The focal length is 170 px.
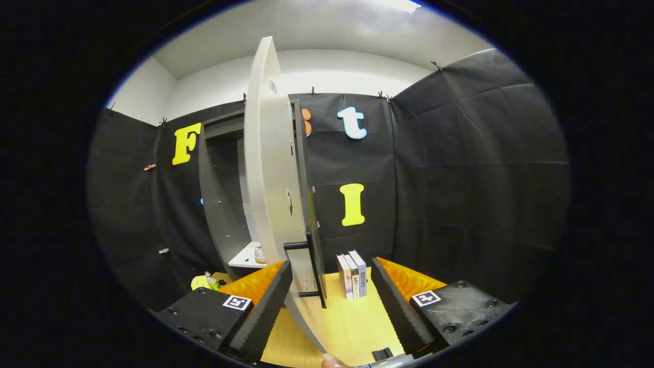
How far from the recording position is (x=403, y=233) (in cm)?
101.1

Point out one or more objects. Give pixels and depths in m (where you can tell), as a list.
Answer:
- tabletop (347, 327)
- cabinet shelf (244, 260): 0.523 m
- open cabinet door (271, 189)

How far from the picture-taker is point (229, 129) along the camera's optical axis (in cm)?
46.0

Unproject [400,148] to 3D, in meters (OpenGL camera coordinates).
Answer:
(0.452, 0.310, -0.991)

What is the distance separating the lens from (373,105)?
1.008m

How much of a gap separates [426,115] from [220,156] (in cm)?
105.9

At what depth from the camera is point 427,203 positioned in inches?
32.51

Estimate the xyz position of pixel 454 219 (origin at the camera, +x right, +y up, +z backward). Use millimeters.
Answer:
(612, -161, -656)

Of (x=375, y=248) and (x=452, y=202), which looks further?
(x=375, y=248)

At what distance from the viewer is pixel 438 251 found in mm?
734

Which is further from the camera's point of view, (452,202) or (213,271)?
(213,271)

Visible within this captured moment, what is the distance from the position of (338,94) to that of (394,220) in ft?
3.473

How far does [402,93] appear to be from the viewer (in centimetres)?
85.8

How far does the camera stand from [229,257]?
518mm

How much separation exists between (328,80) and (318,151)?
0.673m

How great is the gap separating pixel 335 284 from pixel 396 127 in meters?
1.161

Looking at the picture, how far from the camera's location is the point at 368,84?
1035 millimetres

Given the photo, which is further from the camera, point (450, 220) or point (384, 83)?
point (384, 83)
